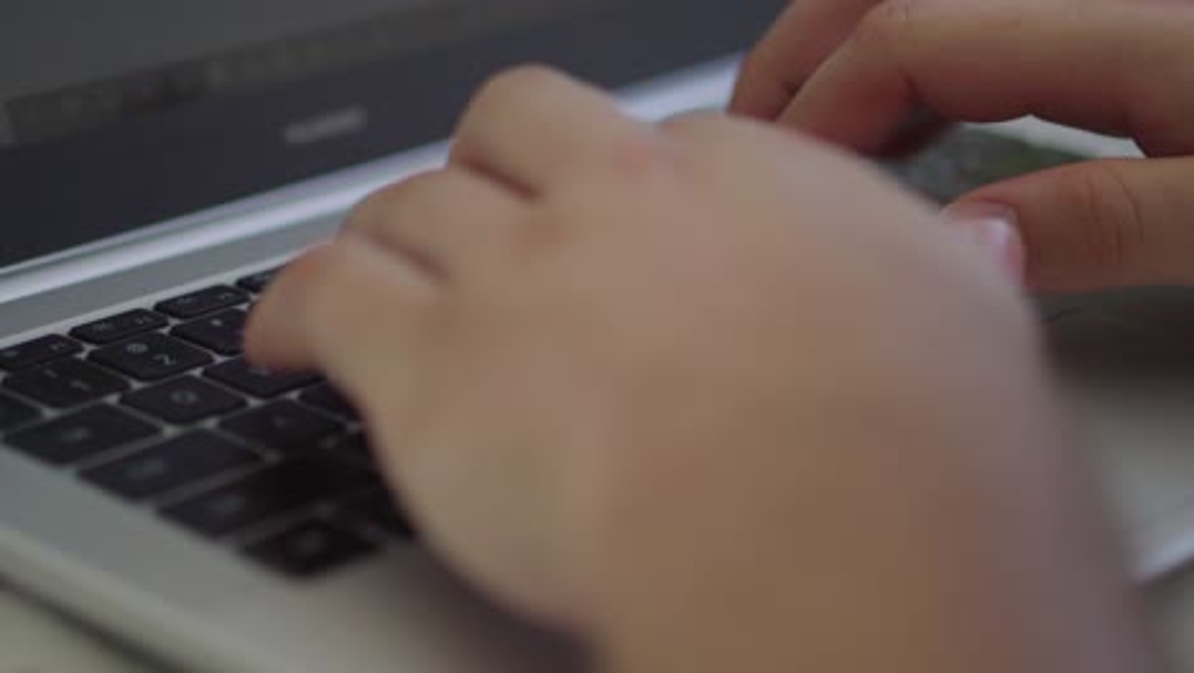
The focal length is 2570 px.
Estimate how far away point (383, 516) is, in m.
0.368
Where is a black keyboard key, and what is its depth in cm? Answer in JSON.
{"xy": [264, 495], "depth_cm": 37.0}
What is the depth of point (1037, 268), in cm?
43.5
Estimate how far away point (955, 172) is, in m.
0.520
